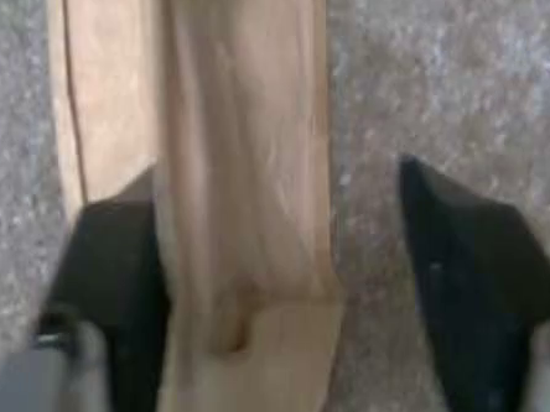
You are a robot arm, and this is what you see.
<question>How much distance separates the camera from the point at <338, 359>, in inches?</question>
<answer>Roughly 7.2 in.</answer>
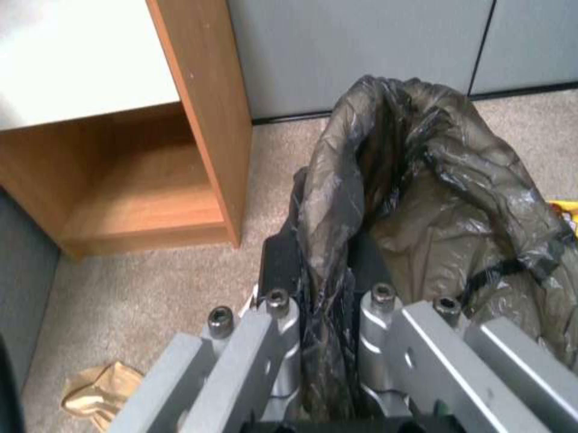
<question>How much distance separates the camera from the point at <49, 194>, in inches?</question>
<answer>Roughly 24.4 in.</answer>
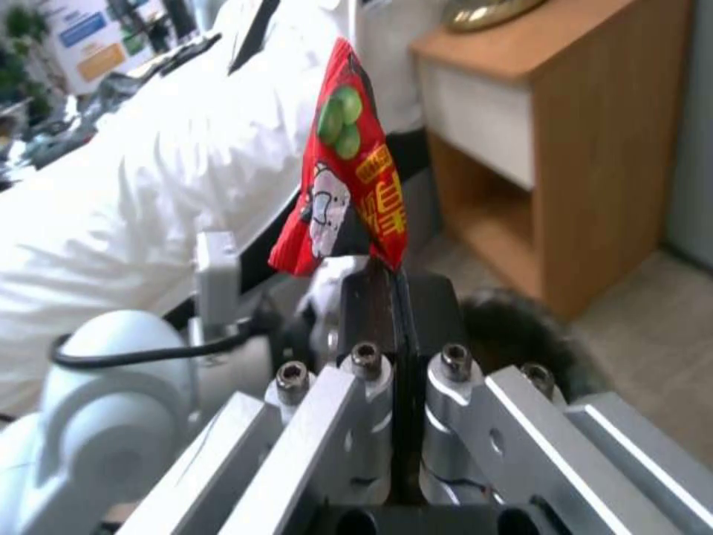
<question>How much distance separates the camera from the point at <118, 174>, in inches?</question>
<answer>Roughly 29.9 in.</answer>
